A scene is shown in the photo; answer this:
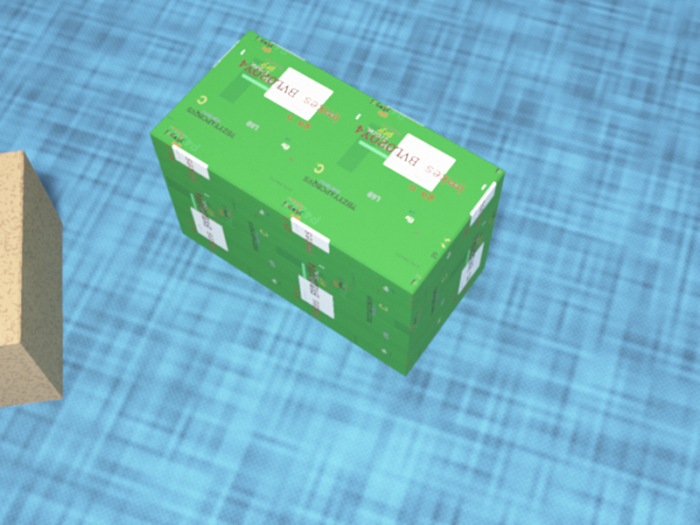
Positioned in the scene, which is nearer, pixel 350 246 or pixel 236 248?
pixel 350 246

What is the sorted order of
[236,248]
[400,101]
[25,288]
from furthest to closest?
[400,101] > [236,248] > [25,288]

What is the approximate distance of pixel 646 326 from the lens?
0.42 m

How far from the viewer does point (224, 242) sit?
0.42 metres

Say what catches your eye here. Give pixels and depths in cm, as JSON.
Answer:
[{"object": "box", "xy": [329, 198], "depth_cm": 35.9}]

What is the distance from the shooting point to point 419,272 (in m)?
0.34

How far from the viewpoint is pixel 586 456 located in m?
0.39

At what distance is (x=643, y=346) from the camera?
41.3 cm

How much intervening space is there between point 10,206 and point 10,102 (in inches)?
4.57

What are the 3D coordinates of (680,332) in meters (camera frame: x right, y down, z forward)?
(0.138, 0.030, 0.416)

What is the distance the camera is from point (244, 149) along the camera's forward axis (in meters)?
0.37

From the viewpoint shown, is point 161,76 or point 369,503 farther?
point 161,76

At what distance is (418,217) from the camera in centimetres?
35.5

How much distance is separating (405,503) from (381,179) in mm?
126

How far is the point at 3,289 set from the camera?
1.200 feet

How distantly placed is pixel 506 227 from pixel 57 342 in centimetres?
19.9

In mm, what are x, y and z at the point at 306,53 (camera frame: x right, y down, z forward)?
(-21, -103, 491)

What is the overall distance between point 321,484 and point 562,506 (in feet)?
0.31
